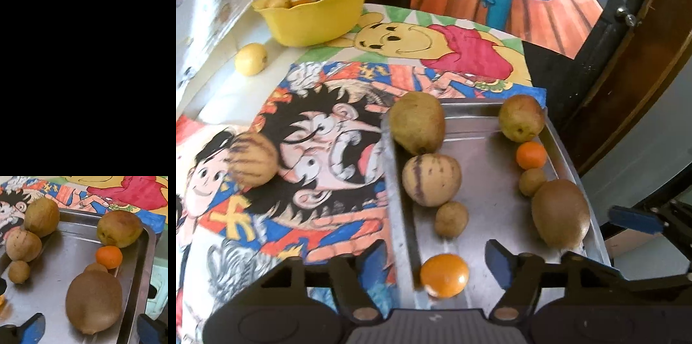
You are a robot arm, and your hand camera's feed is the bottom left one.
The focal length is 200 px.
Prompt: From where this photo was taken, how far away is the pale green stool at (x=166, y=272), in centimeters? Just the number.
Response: 66.0

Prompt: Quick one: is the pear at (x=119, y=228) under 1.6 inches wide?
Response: No.

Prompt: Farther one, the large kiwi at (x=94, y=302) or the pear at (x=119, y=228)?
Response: pear

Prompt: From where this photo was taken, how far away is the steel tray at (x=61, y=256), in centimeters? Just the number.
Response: 27.4

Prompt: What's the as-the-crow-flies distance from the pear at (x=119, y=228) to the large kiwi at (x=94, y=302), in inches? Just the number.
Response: 4.3

